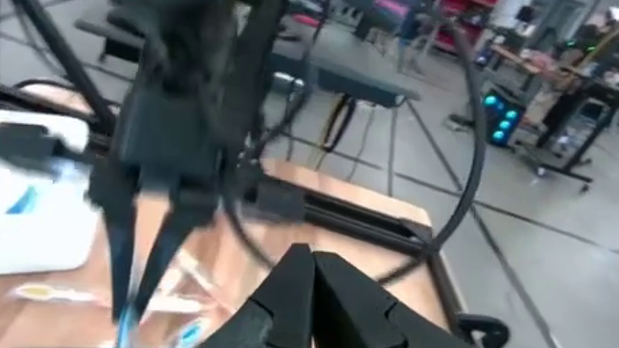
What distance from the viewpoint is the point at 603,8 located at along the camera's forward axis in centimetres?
512.5

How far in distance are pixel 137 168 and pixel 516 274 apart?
285.4 cm

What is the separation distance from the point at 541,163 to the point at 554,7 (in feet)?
6.60

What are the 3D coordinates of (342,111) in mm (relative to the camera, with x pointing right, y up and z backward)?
(111, 219, -1577)

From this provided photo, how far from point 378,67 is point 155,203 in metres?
0.79

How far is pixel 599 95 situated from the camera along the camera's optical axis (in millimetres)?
4291

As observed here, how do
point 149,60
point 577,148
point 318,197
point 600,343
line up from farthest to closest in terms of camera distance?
point 577,148 → point 600,343 → point 318,197 → point 149,60

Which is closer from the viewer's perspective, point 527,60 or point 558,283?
point 558,283

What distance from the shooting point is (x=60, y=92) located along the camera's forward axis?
2.322 feet

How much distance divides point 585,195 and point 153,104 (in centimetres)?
514.0

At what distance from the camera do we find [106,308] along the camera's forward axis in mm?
419

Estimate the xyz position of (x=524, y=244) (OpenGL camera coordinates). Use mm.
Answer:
(1448, -478, -3092)

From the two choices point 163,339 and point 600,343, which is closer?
point 163,339

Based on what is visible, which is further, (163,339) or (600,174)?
(600,174)

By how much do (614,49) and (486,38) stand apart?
1698mm

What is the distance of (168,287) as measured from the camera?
0.47 meters

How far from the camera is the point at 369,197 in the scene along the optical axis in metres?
0.84

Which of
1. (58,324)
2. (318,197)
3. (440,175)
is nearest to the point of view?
(58,324)

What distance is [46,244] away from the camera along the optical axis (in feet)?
1.32

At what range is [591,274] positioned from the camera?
3091mm

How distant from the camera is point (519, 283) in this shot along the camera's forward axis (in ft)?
8.60

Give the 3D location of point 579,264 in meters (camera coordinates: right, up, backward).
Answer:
(1.832, -0.622, -3.145)

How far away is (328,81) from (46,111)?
2.034 feet
